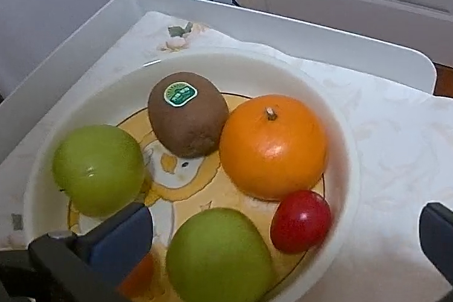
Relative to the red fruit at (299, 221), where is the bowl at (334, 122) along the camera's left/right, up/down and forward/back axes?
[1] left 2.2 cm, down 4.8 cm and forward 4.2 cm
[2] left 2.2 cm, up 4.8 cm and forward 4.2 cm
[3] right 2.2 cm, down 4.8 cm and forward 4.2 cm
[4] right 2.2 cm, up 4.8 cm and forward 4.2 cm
4

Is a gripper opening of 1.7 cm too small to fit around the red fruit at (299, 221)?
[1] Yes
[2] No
1

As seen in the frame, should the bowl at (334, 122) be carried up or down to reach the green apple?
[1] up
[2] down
2

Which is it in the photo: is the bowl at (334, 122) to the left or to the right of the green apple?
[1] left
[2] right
2

